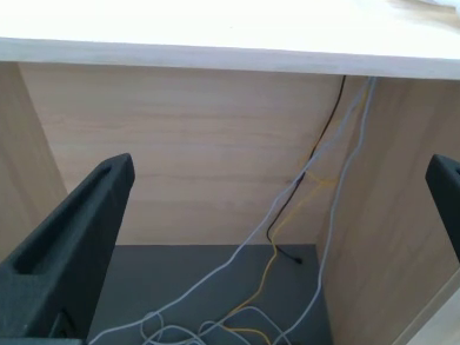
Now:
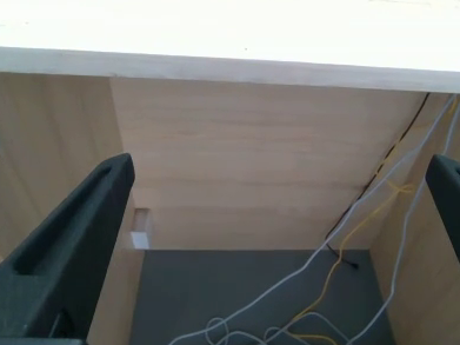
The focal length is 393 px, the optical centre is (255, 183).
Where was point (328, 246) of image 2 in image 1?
[270, 241]
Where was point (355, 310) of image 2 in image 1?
[294, 304]
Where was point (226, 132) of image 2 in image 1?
[144, 125]
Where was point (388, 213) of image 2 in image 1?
[326, 207]
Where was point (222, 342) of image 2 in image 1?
[156, 335]
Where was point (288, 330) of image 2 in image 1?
[224, 324]
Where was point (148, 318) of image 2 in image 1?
hidden
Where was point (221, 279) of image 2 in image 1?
[161, 273]
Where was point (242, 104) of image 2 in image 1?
[155, 97]
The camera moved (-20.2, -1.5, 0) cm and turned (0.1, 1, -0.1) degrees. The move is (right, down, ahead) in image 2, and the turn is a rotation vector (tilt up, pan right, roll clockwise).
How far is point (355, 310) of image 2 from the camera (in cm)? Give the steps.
In image 1: (294, 304)
Lens distortion: small
Corrected for the turn = (294, 304) rotated by (-0.1, -1, 0.1) degrees = (287, 305)
Shift in x = 287 - 355 = -68 px
Pixels from centre = 287 - 255 = 32 px
Depth = (focal length × move right - pixels from centre × move ahead) / shift = (393 × (-20.2) - 32 × 0) / (-68) = (-7938.6 - 0) / (-68) = -7938.6 / (-68) = 116.7 cm
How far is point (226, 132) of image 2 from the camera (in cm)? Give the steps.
In image 1: (144, 125)
Lens distortion: small
Corrected for the turn = (144, 125) rotated by (-0.1, -1, 0.1) degrees = (137, 125)
Shift in x = 137 - 226 = -89 px
Pixels from centre = 137 - 255 = -118 px
Depth = (focal length × move right - pixels from centre × move ahead) / shift = (393 × (-20.2) - (-118) × 0) / (-89) = (-7938.6 - 0) / (-89) = -7938.6 / (-89) = 89.2 cm
